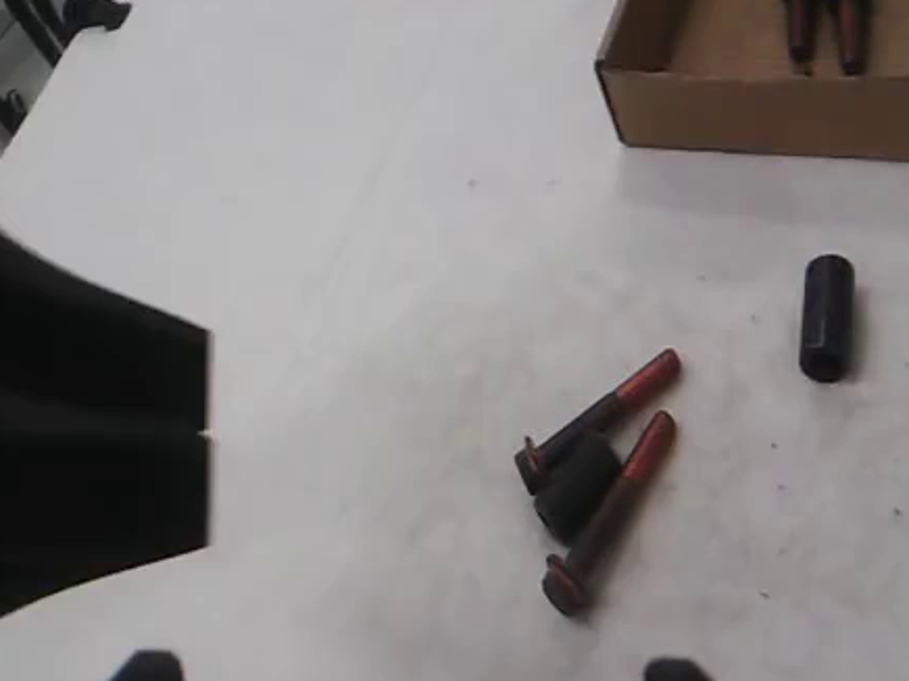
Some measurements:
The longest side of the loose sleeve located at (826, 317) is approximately 43 mm.
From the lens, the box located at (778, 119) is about 381 mm away.
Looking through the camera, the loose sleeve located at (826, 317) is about 337 mm away.
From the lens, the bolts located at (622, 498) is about 345 mm away.
